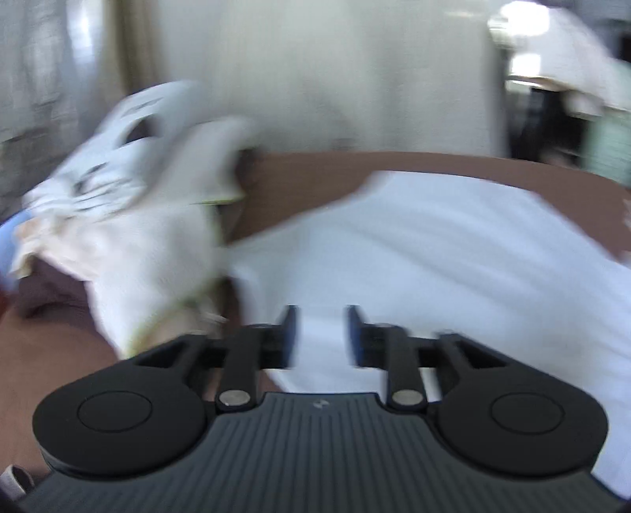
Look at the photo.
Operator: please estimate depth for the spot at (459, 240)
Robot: About 31.4 cm.
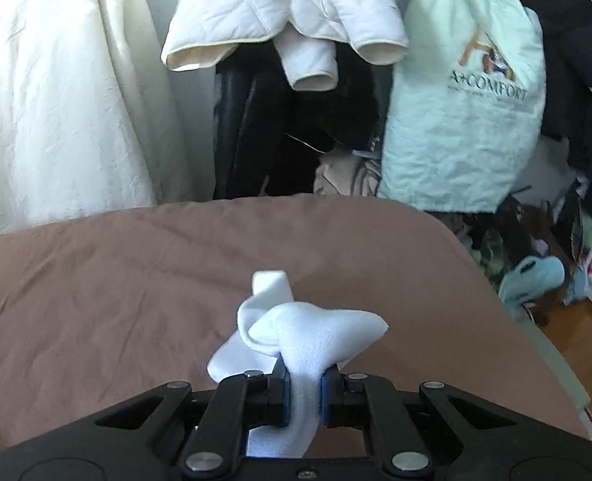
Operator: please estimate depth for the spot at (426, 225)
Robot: About 41.1 cm.
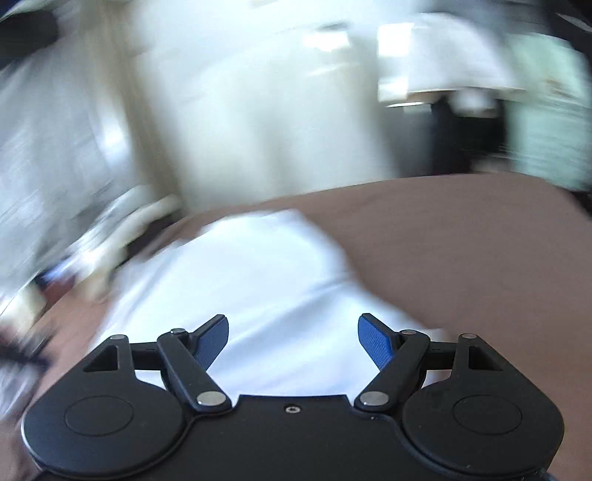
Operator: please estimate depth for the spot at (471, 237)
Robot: About 36.0 cm.
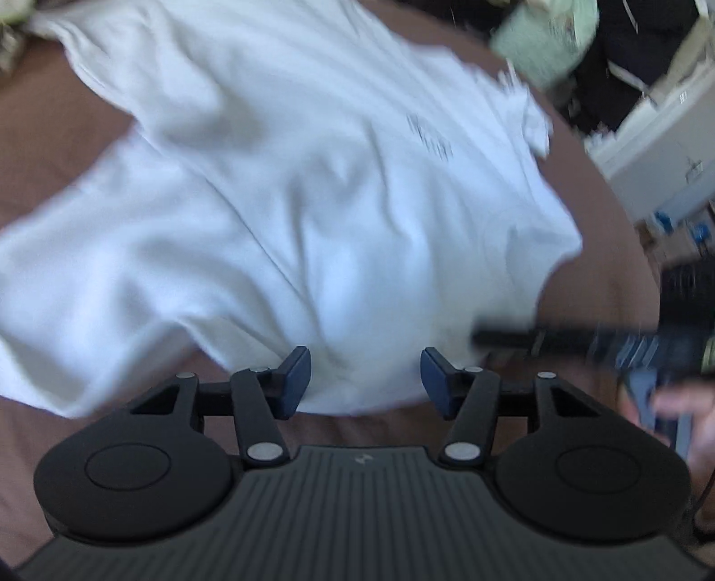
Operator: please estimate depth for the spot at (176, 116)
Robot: About 19.8 cm.
